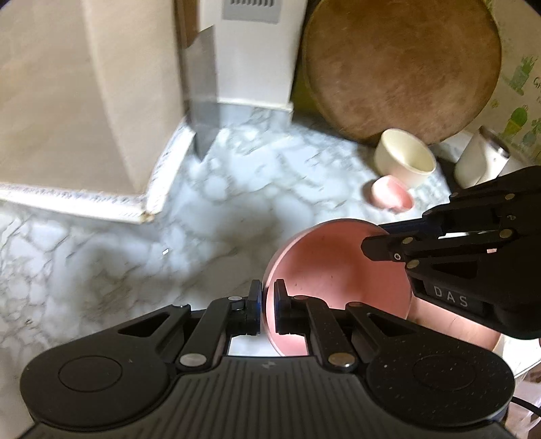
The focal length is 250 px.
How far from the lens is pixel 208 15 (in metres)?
0.265

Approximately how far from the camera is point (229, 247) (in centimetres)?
30.7

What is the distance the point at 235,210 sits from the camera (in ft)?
1.108

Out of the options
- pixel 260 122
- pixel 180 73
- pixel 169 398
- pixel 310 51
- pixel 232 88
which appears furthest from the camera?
pixel 260 122

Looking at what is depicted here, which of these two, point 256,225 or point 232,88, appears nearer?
point 256,225

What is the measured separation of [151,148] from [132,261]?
0.454ft

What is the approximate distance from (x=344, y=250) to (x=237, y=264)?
142mm

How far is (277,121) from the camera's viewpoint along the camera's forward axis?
16.41 inches

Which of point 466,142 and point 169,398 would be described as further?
point 466,142

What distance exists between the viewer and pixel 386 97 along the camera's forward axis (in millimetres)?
354

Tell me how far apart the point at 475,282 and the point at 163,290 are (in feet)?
0.931

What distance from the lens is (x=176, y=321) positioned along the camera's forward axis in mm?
80

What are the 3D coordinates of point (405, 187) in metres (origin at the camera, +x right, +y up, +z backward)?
(0.230, 0.061, -0.375)

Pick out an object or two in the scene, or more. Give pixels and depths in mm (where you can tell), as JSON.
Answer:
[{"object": "white canister", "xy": [480, 159], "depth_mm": 349}, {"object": "small pink dish", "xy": [392, 194], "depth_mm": 389}, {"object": "cream bowl", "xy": [406, 162]}, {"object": "round wooden board", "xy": [399, 68], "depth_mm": 301}]

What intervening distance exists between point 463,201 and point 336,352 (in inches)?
5.36

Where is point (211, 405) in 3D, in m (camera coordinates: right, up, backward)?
(-0.012, -0.039, -0.043)

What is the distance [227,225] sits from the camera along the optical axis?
12.77 inches

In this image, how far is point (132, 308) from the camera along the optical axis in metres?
0.249
